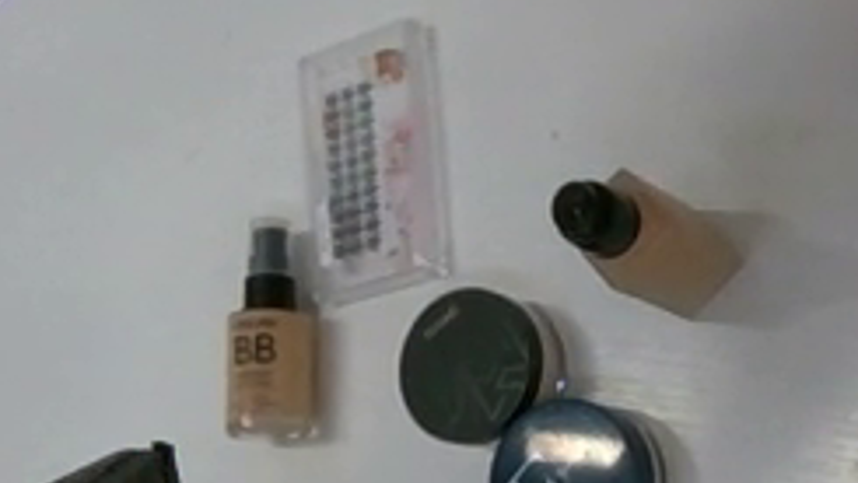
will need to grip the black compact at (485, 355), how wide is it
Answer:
About 6.5 cm.
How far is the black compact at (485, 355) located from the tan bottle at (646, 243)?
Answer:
About 10.0 cm.
